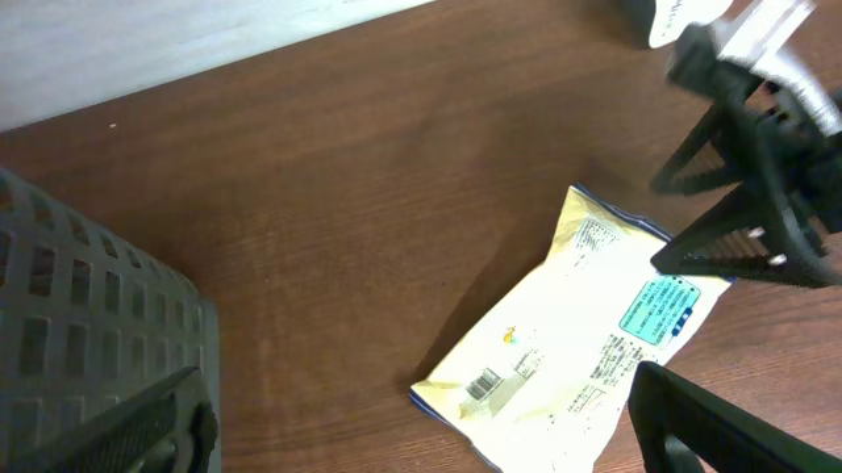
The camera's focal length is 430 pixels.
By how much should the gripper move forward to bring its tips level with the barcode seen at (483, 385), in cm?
17.0 centimeters.
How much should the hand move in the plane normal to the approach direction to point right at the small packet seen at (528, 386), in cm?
Right 7.8 centimeters, then down 16.5 centimeters.
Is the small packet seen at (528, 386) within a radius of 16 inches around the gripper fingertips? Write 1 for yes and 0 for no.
1
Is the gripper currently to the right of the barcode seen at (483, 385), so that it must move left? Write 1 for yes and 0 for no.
0
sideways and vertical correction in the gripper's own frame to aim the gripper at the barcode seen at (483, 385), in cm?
Right 4.7 centimeters, then down 17.1 centimeters.
